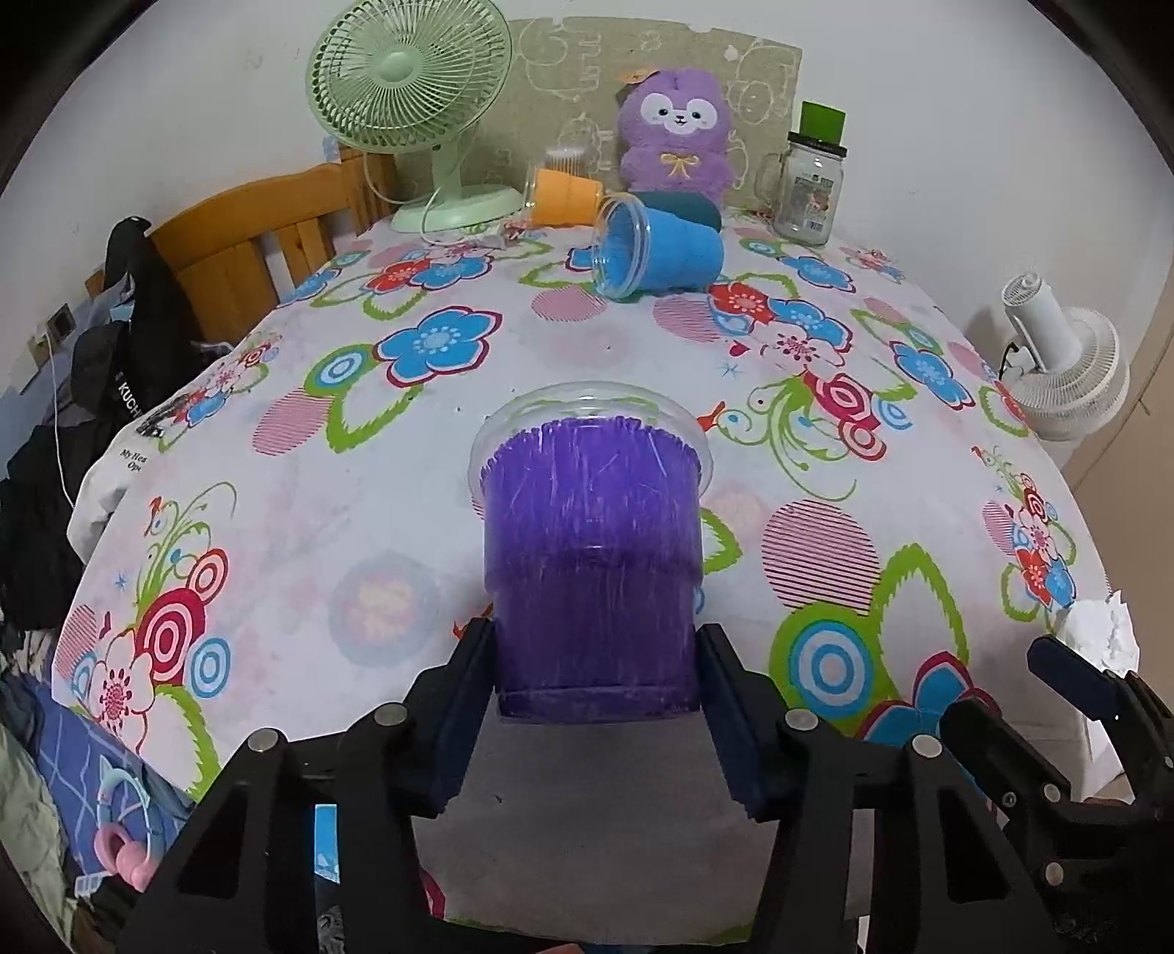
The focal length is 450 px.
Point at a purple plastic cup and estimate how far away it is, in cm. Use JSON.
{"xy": [591, 580], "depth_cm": 9.8}
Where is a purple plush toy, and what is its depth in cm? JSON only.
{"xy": [676, 133], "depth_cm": 38.2}
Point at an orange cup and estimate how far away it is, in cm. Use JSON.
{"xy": [566, 197], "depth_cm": 37.5}
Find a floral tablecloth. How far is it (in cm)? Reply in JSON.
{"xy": [844, 456], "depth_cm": 20.8}
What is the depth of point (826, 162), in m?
0.342
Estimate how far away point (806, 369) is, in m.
0.255
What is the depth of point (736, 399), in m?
0.232
